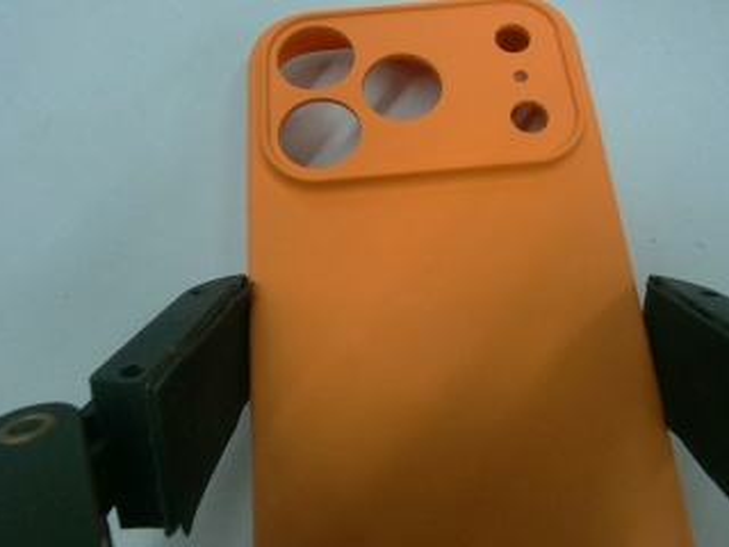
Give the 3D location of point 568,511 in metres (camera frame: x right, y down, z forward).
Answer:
(0.031, 0.036, 0.073)

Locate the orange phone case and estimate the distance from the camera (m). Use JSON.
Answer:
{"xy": [445, 331], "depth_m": 0.084}

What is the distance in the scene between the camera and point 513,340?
0.082 metres

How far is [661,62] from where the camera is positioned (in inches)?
4.58

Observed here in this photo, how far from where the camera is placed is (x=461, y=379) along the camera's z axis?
0.268 feet

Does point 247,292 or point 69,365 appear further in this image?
point 69,365

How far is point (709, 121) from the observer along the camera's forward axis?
0.365 ft

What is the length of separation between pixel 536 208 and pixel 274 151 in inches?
1.95

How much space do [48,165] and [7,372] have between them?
5.1 centimetres

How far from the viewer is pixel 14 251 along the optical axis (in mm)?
122

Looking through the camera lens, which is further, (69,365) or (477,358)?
(69,365)

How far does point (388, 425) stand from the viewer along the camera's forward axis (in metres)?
0.081

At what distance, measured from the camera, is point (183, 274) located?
11.6 centimetres

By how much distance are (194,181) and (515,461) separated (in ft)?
0.310

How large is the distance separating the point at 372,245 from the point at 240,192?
46 mm

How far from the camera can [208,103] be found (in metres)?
0.127

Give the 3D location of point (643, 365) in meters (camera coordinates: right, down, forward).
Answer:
(0.047, 0.016, 0.081)

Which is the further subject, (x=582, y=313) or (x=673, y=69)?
(x=673, y=69)
